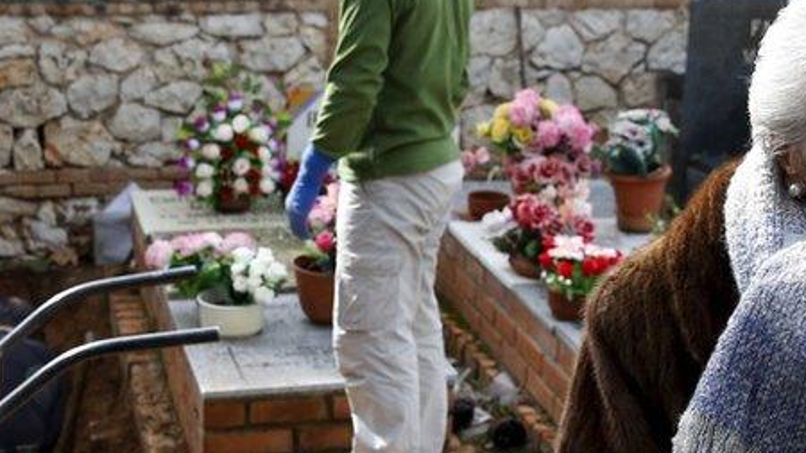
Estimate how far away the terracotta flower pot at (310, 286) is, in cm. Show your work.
Endpoints: (313, 256), (313, 325)
Real size ≈ 27.1 cm
Size in the image = 325 − 256 = 69 px
Focal length ≈ 1660 px
Depth = focal length × real size ÷ size in the image = 1660 × 27.1 ÷ 69 = 652.0 cm
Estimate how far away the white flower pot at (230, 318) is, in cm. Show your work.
Endpoints: (197, 317), (265, 323)
Real size ≈ 26.5 cm
Size in the image = √((265 − 197)² + (323 − 317)²) = 68 px
Depth = focal length × real size ÷ size in the image = 1660 × 26.5 ÷ 68 = 646.9 cm
